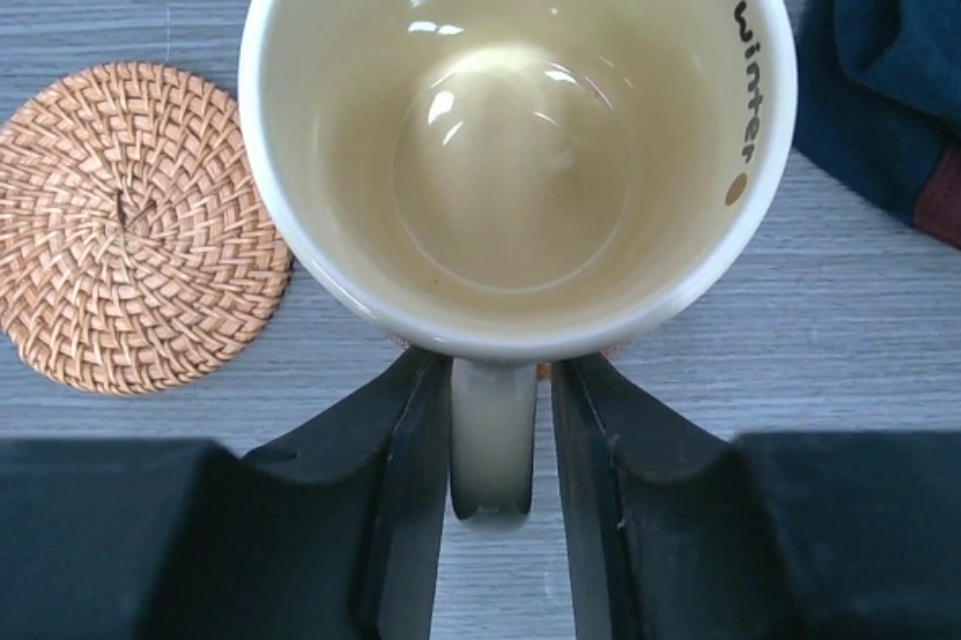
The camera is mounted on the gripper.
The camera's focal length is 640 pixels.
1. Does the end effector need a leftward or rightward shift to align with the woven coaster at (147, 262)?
Left, as far as I can tell.
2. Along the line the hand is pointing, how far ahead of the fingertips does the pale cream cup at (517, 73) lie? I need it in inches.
1.6 in in the pointing direction.
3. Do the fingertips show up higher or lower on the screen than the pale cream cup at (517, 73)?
The fingertips are lower in the image.
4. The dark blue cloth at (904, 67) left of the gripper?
No.
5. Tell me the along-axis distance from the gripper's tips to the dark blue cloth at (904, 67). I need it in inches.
2.1 in along the approach axis.
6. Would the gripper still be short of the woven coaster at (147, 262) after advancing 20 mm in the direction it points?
Yes.
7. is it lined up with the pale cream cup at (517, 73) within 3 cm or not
No.
